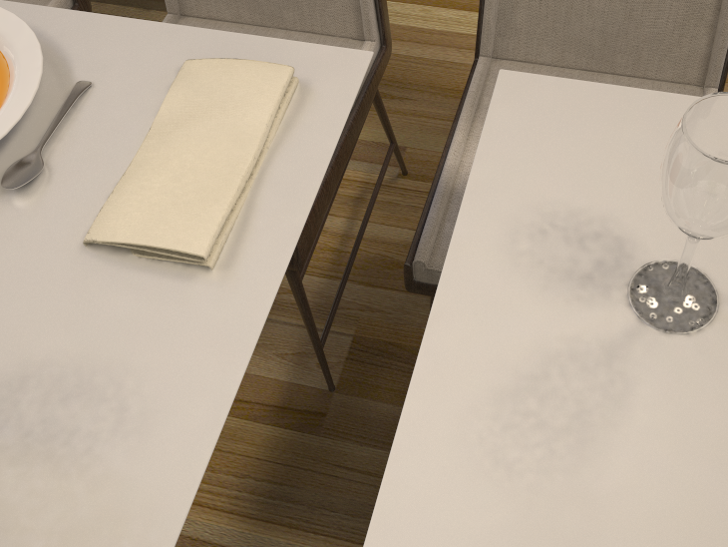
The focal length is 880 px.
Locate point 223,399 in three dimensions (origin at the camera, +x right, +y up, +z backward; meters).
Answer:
(-0.13, -0.11, -0.81)

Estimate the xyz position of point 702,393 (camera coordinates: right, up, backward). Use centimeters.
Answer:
(30, -11, -77)

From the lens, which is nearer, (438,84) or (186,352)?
(186,352)

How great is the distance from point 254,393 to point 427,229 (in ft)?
1.95

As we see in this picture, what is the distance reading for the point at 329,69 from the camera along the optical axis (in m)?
1.04

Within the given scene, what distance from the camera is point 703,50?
1.34 meters

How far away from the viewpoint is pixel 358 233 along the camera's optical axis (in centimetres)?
168

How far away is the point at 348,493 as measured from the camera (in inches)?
60.6

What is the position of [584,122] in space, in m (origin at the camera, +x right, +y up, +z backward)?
(0.24, 0.17, -0.96)

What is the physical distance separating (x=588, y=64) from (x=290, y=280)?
0.59 metres

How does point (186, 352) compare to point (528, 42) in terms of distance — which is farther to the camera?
point (528, 42)

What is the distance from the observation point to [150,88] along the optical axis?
3.44 ft

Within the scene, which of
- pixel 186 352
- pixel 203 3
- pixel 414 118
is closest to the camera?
pixel 186 352

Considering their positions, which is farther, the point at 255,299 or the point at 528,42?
the point at 528,42

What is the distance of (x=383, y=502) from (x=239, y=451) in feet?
2.97

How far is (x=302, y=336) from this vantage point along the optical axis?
1.73 metres

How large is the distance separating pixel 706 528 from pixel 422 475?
0.77 ft

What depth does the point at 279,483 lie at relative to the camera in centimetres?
156

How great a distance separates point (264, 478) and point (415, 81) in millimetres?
1016

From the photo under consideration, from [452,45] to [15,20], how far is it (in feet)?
4.16

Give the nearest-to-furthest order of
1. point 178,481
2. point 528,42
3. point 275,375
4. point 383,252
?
point 178,481, point 528,42, point 275,375, point 383,252

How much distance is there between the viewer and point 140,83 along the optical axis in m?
1.05

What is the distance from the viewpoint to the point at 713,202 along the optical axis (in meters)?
0.64
